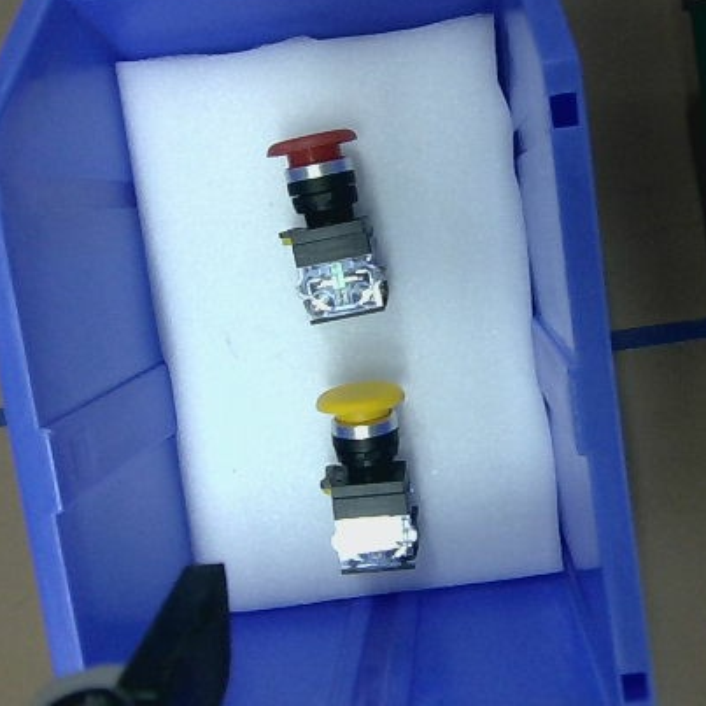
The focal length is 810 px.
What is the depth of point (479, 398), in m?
0.370
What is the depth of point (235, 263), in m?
0.369
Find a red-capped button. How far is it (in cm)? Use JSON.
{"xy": [307, 149], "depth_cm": 33.3}
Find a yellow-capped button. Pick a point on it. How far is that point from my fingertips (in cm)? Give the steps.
Where the fingertips would meet: pixel (482, 580), depth ≈ 16.0 cm
Yellow-capped button: pixel (358, 403), depth ≈ 34.6 cm
Ahead = object depth - fingertip depth = 34.6 - 16.0 = 18.6 cm
Right of the fingertips ≈ -3.9 cm
Down from the fingertips ≈ -0.9 cm
Straight-line distance = √(ahead² + right² + down²) = √(18.6² + (-3.9)² + (-0.9)²) = 19.0 cm
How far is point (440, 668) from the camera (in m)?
0.325
